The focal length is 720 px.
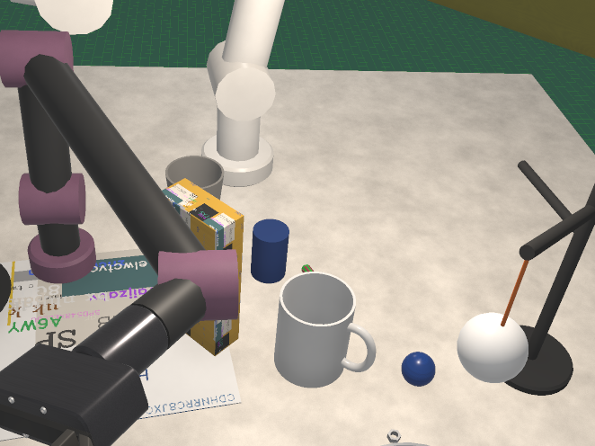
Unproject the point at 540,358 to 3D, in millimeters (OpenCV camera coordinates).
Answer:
(297, 165, 876)

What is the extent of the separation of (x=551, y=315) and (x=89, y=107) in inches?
22.01

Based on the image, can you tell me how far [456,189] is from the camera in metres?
1.163

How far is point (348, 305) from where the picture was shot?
0.824 m

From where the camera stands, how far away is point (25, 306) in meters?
0.891

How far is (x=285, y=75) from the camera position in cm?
142.0

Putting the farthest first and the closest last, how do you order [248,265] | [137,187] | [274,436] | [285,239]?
1. [248,265]
2. [285,239]
3. [274,436]
4. [137,187]

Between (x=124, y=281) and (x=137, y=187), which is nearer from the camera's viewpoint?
(x=137, y=187)

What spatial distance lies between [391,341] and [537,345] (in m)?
0.174

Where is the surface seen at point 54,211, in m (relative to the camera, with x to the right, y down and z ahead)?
(-0.291, -0.014, 0.860)

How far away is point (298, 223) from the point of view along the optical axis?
1062mm

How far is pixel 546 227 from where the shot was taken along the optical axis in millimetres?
1104

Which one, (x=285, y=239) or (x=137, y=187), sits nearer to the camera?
(x=137, y=187)

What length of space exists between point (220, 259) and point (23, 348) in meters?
0.346

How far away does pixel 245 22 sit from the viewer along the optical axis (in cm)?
97.7

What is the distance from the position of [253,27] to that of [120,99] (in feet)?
1.355

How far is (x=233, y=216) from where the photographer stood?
752mm
